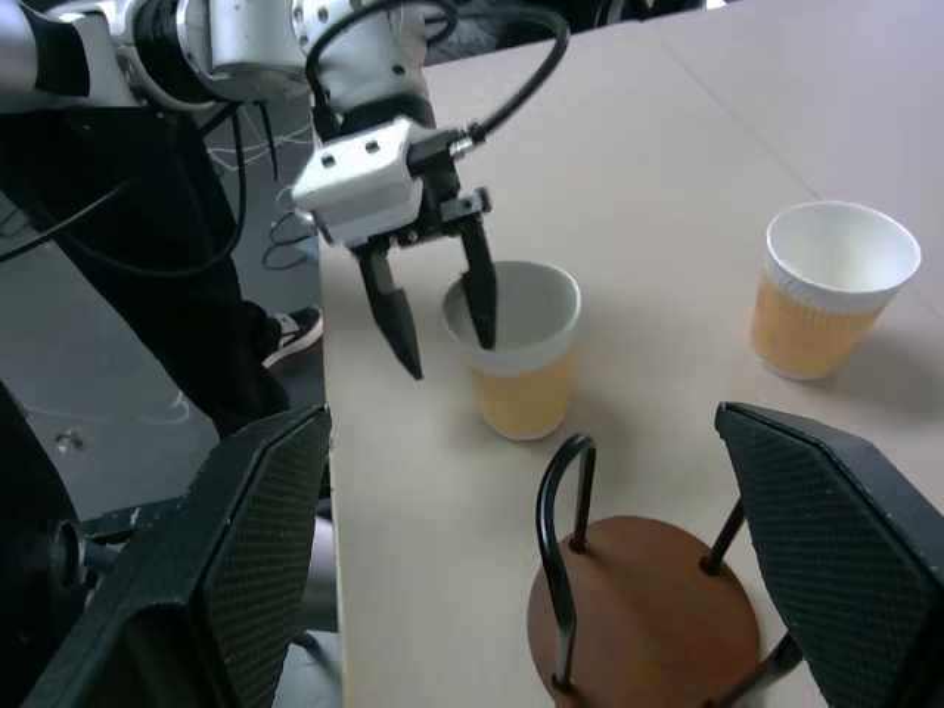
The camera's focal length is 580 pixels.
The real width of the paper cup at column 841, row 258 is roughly 6.8 centimetres.
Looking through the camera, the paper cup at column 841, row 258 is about 32.7 centimetres away.
